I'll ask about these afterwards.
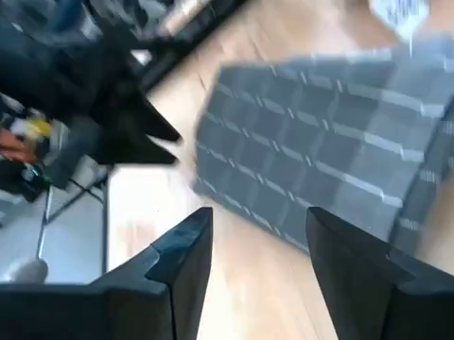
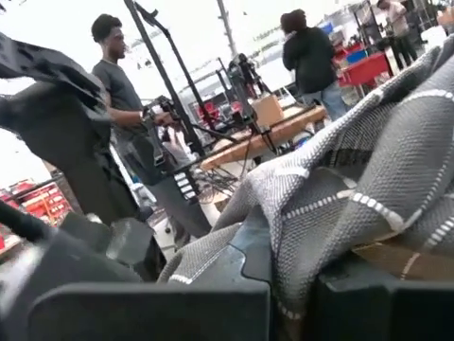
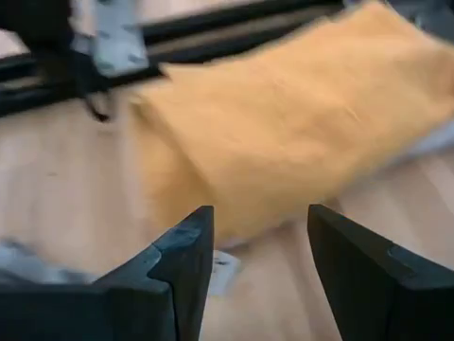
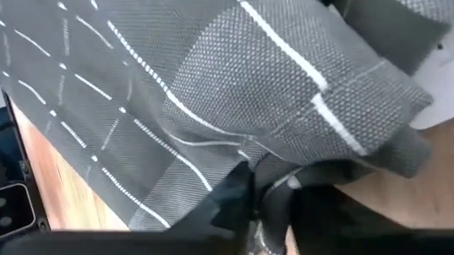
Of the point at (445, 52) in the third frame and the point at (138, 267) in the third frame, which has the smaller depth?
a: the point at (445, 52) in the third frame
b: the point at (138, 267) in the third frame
b
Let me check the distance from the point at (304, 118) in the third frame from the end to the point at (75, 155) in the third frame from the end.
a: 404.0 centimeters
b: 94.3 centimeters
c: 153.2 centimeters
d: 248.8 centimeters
c
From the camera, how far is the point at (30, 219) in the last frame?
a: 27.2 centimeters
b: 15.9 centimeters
a
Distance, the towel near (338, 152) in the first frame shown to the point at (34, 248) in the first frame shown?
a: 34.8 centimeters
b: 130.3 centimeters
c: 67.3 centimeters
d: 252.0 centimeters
d
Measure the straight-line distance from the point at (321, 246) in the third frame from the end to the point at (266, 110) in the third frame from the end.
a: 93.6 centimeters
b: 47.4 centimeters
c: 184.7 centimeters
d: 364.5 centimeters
c
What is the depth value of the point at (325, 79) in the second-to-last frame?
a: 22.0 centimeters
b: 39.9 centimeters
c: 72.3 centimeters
a
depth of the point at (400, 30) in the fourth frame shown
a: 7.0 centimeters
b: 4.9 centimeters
a
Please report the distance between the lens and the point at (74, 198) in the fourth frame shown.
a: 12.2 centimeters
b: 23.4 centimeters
b
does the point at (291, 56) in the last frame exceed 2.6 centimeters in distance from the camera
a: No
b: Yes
b
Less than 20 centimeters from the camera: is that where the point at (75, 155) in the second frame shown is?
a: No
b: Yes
a
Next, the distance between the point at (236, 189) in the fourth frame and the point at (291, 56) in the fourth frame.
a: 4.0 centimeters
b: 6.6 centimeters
a
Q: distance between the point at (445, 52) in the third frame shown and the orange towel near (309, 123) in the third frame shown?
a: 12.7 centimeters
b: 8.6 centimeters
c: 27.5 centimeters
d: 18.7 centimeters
a
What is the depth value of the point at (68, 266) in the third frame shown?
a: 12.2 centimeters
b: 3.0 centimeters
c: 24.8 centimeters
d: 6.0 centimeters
c
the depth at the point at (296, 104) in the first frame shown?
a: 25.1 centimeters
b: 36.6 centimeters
a
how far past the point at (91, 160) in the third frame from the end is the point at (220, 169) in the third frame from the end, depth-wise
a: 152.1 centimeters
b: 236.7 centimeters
a
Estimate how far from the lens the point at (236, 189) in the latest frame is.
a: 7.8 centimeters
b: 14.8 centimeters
a
